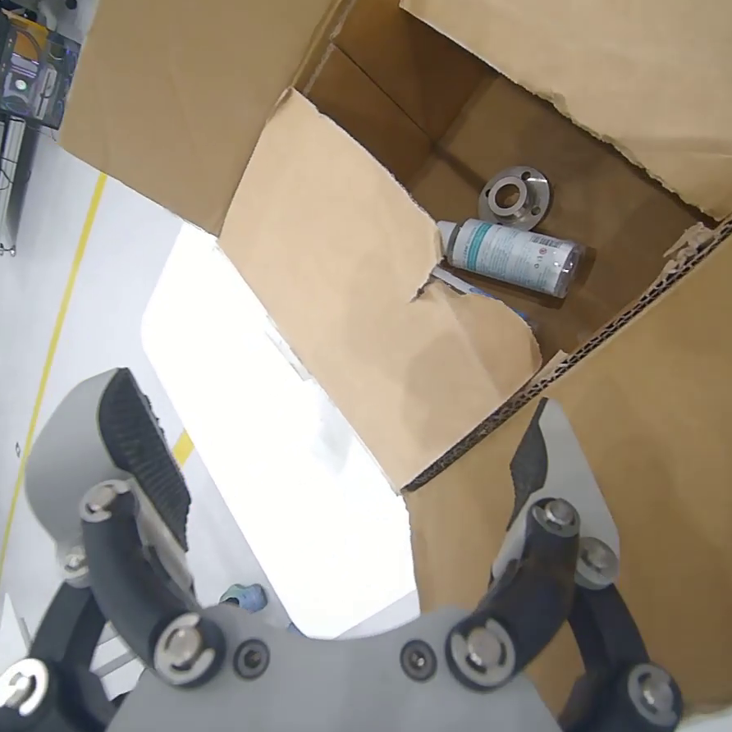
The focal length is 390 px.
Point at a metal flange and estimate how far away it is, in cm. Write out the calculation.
Pixel: (516, 194)
Edge pixels: (481, 189), (550, 203)
Apparent size = √((550 − 481)² + (203 − 189)²) = 70 px
Real size ≈ 5.5 cm
Distance = focal length × real size / apparent size = 390 × 5.5 / 70 = 30.6 cm
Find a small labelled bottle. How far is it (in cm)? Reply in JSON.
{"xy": [513, 256], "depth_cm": 28.9}
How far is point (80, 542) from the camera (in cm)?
7.9
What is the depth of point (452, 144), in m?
0.345
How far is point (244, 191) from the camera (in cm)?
27.5
